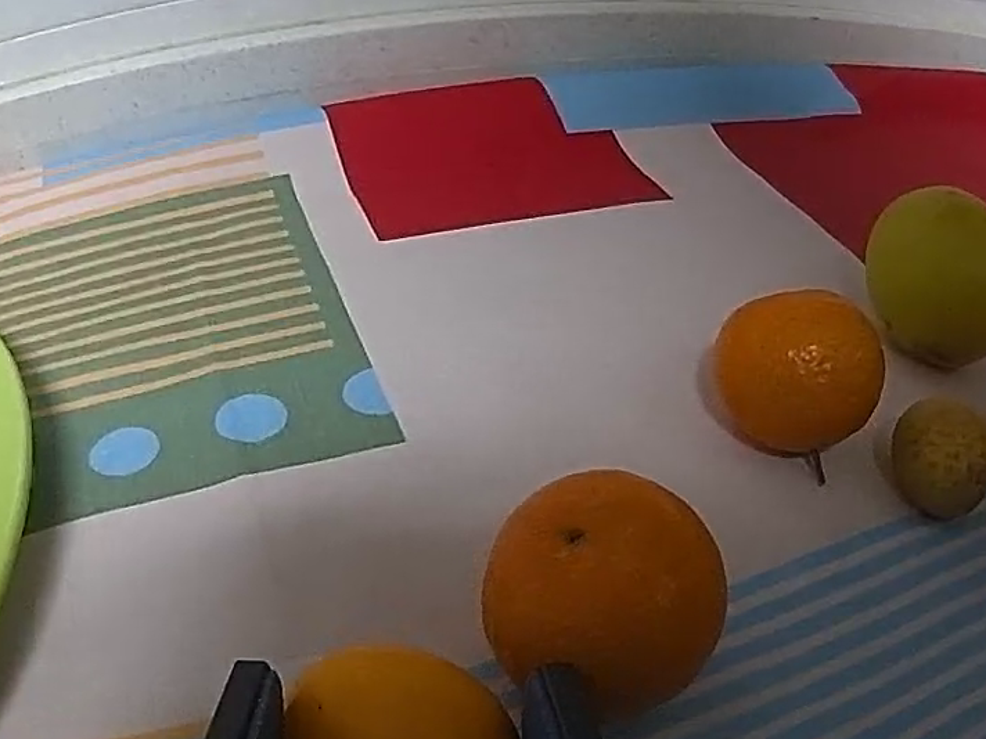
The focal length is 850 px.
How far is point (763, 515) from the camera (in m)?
0.174
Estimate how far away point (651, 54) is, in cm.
32.0
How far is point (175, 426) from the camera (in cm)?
19.7
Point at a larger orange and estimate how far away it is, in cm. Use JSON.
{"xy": [607, 577], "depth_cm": 12.5}
